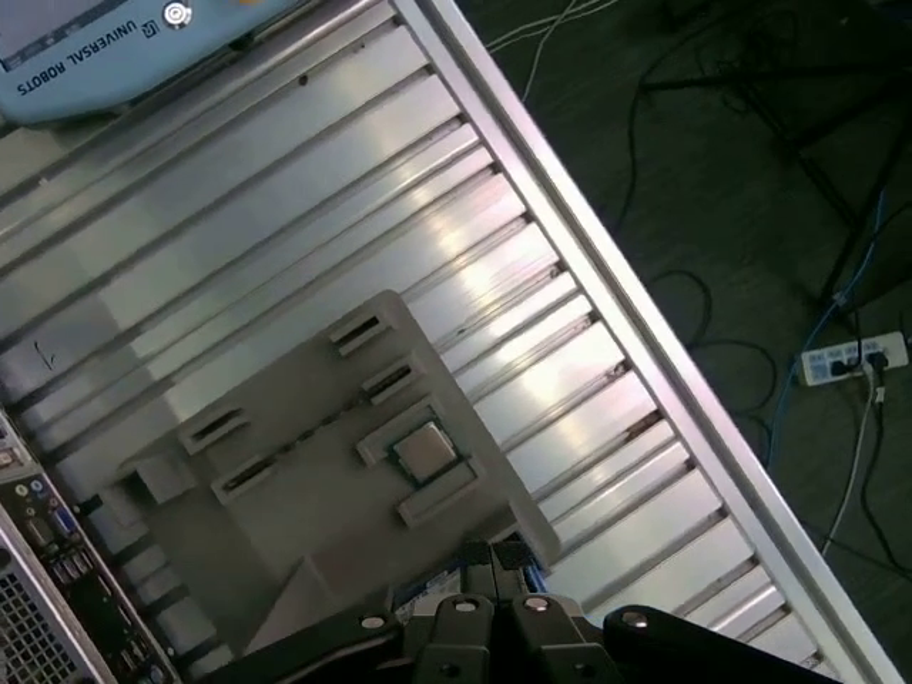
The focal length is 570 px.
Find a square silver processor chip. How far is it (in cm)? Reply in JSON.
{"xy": [425, 452], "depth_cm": 35.8}
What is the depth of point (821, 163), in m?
1.210
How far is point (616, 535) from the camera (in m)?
0.378
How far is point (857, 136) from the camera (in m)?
1.213
